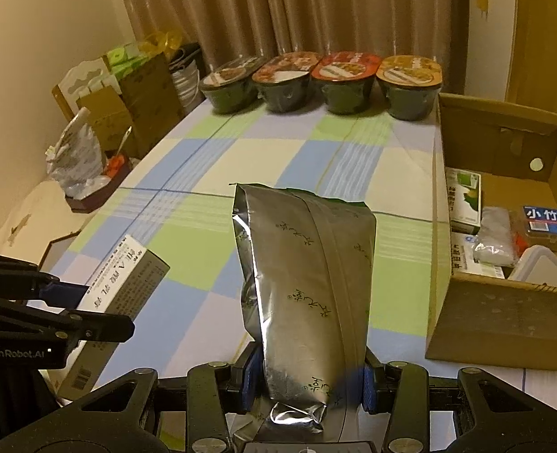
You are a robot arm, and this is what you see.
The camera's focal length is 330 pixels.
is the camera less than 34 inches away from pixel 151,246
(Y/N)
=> Y.
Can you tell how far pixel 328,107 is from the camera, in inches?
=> Pixel 328,107 has a depth from the camera of 25.3 inches.
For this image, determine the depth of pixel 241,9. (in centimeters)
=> In camera coordinates, pixel 241,9 has a depth of 141.3 centimeters.
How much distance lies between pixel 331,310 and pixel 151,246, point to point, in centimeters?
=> Measured in 3D, the distance from pixel 331,310 to pixel 151,246 is 41.5 centimeters.
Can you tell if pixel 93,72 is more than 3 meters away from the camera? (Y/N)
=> N.
